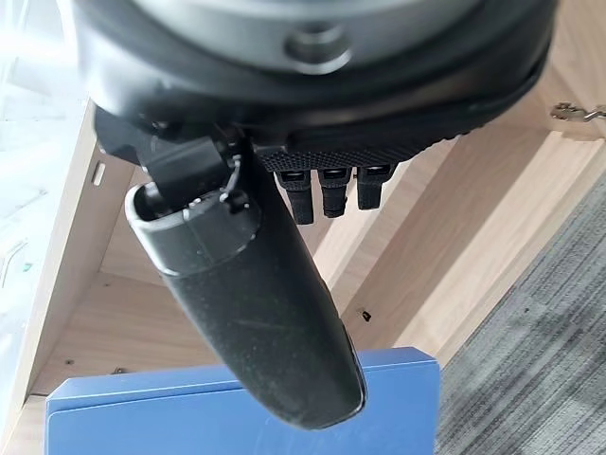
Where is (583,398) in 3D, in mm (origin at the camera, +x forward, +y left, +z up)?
(457, -460, -262)

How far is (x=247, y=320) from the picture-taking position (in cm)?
6.4

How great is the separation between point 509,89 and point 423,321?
1.923ft

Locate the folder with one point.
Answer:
(237, 417)

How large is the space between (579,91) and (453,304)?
0.369m

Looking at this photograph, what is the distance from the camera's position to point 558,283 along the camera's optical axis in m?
0.539

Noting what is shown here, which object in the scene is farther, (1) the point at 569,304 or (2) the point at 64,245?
(1) the point at 569,304

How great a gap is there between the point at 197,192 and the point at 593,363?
0.677 m

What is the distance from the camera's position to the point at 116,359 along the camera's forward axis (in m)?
0.488

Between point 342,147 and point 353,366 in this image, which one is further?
point 353,366

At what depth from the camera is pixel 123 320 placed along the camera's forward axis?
0.534 metres

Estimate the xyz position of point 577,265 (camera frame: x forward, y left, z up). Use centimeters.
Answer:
(52.5, -50.8, -5.2)

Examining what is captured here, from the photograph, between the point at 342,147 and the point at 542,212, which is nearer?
the point at 342,147

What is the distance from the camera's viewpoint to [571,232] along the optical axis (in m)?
0.506

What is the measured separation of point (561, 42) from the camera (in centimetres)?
29.4

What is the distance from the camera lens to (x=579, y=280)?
51.6 centimetres

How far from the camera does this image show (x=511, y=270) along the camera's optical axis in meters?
0.512
